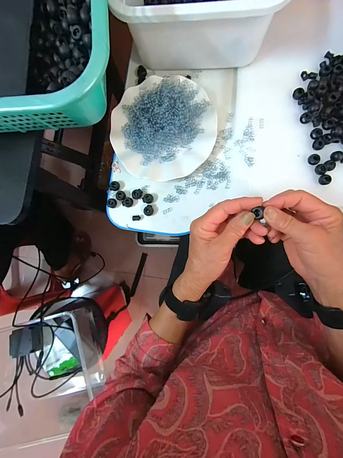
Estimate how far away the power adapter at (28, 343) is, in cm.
66.2
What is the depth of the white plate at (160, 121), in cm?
37.4
